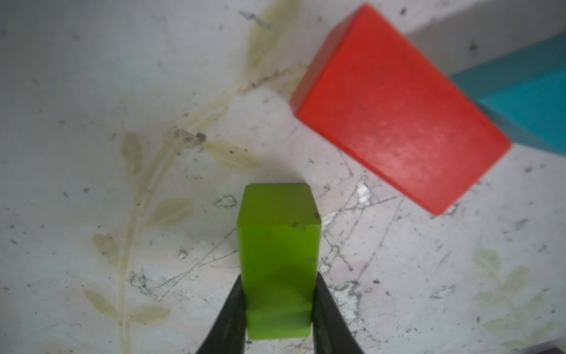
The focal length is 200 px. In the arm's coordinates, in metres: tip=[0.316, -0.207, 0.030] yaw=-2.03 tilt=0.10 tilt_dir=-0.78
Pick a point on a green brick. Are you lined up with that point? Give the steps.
Green brick: pixel (280, 218)
Going straight down, the gripper lands at: (279, 285)
Gap right in the picture ≈ 0.001 m
Gap up in the picture ≈ 0.042 m
Picture right, in the arm's axes = (cos(yaw), sin(yaw)) = (cos(-2.03), sin(-2.03)) = (-0.443, -0.896)
Picture up, in the arm's axes = (-sin(yaw), cos(yaw)) = (0.896, -0.443)
Move = gap right * picture right + gap up * picture up = 0.001 * (-0.443, -0.896) + 0.042 * (0.896, -0.443) = (0.037, -0.020) m
Target = tip + move = (0.316, -0.207) + (0.037, -0.020) = (0.353, -0.227) m
Distance to move = sqrt(0.037^2 + (-0.020)^2) = 0.042 m
Lined up (within 0.02 m)? 0.042 >= 0.02, so no
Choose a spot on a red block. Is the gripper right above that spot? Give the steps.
Red block: pixel (374, 97)
Going straight down, the gripper lands at: (279, 285)
Gap right in the picture ≈ 0.025 m
Gap up in the picture ≈ 0.080 m
Picture right, in the arm's axes = (cos(yaw), sin(yaw)) = (cos(-2.03), sin(-2.03)) = (-0.443, -0.896)
Picture up, in the arm's axes = (-sin(yaw), cos(yaw)) = (0.896, -0.443)
Move = gap right * picture right + gap up * picture up = 0.025 * (-0.443, -0.896) + 0.080 * (0.896, -0.443) = (0.061, -0.058) m
Target = tip + move = (0.316, -0.207) + (0.061, -0.058) = (0.377, -0.265) m
Distance to move = sqrt(0.061^2 + (-0.058)^2) = 0.084 m
Lined up (within 0.02 m)? 0.084 >= 0.02, so no
